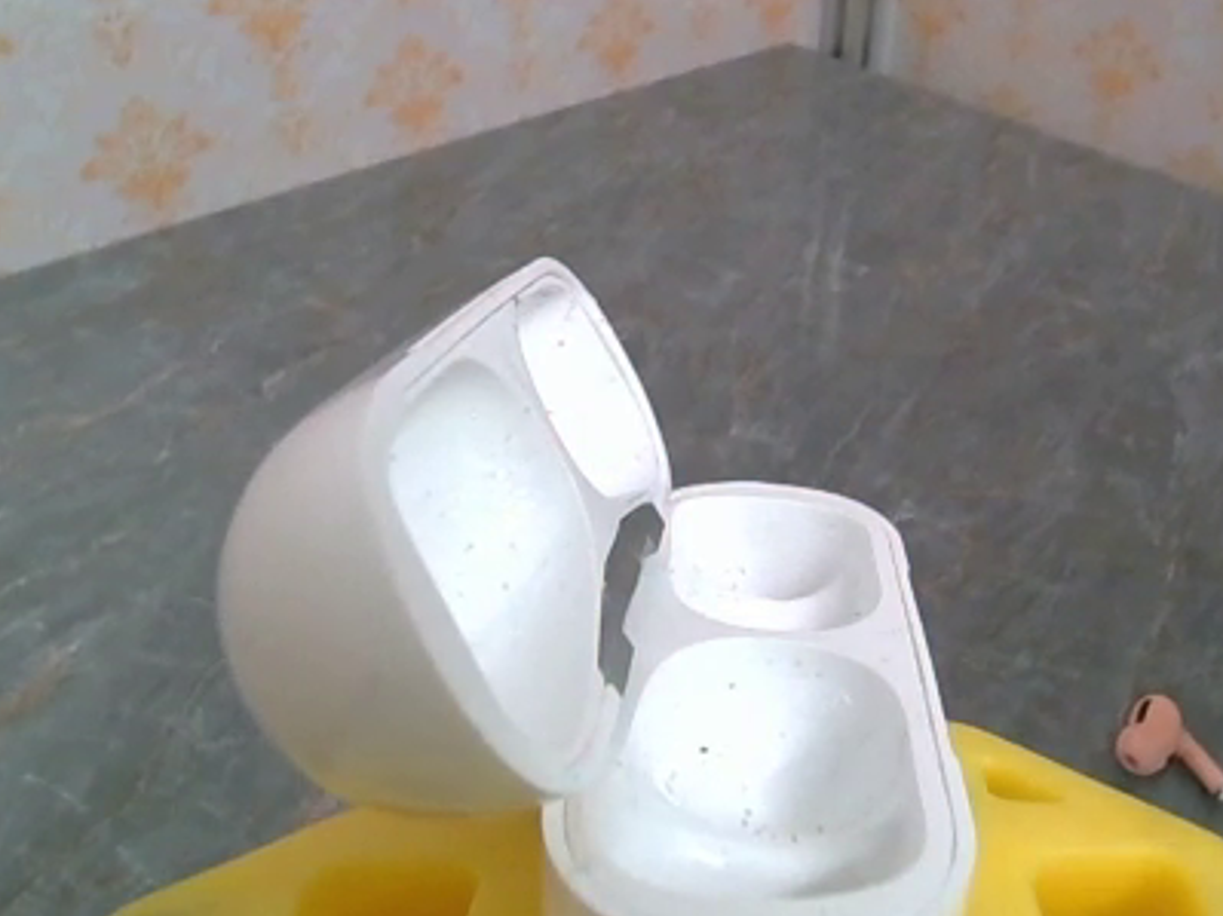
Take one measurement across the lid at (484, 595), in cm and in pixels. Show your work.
True size ≈ 2.3 cm
Opposite edges: (343, 390), (602, 766)
Apparent size = √((602 - 343)² + (766 - 390)²) = 457 px
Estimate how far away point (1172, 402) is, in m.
0.486
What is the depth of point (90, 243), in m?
0.551
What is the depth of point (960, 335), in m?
0.523
